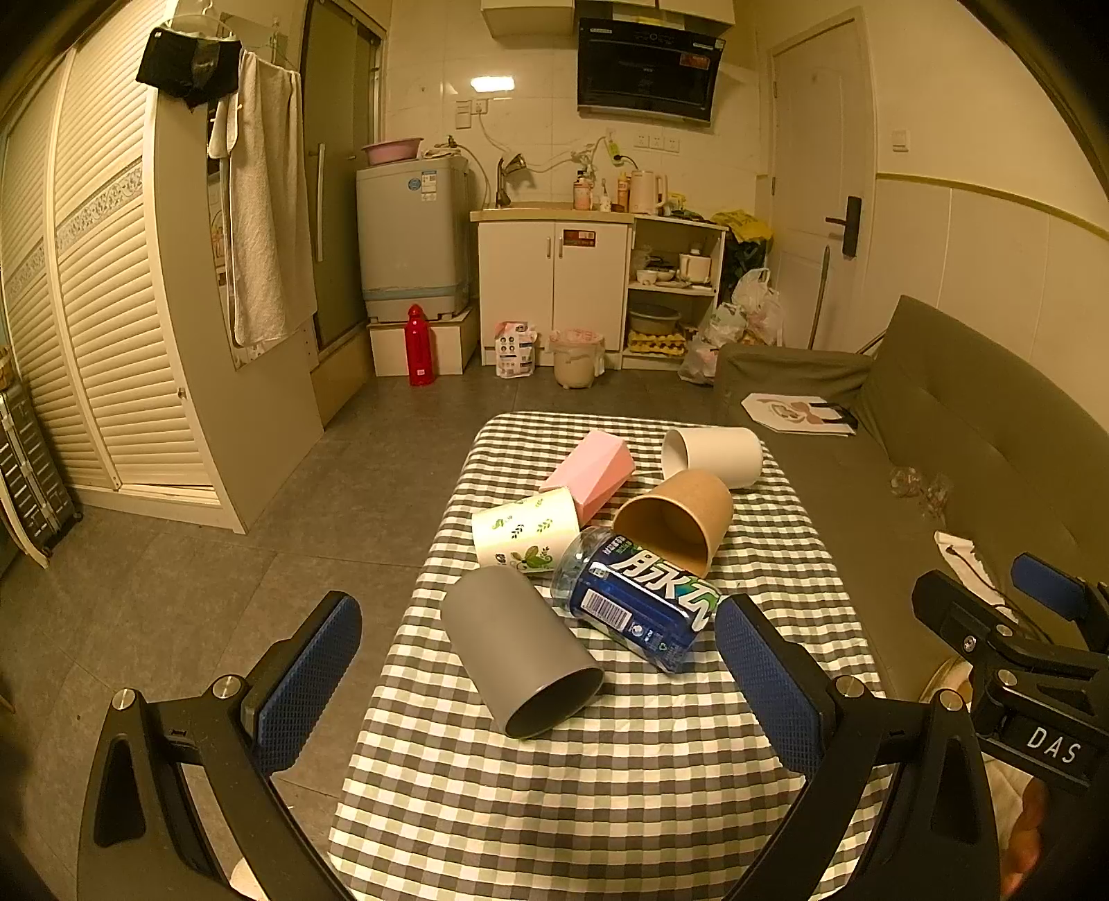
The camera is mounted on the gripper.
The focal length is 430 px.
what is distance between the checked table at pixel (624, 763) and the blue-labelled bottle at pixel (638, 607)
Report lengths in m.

Going straight from the checked table at pixel (624, 763) to the blue-labelled bottle at pixel (638, 607) covers 0.105 metres.

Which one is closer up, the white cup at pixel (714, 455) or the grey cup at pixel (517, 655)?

In this photo, of the white cup at pixel (714, 455) and the grey cup at pixel (517, 655), the one closer to the camera is the grey cup.

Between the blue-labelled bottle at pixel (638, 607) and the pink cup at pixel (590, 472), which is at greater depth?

In this photo, of the blue-labelled bottle at pixel (638, 607) and the pink cup at pixel (590, 472), the more distant one is the pink cup.

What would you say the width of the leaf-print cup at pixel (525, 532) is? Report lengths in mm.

The true width of the leaf-print cup at pixel (525, 532) is 59 millimetres.

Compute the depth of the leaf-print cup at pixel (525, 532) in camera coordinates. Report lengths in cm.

In this image, the depth of the leaf-print cup at pixel (525, 532) is roughly 32.3 centimetres.

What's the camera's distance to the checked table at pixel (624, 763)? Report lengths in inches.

From the viewpoint of this photo, the checked table at pixel (624, 763) is 8.6 inches away.

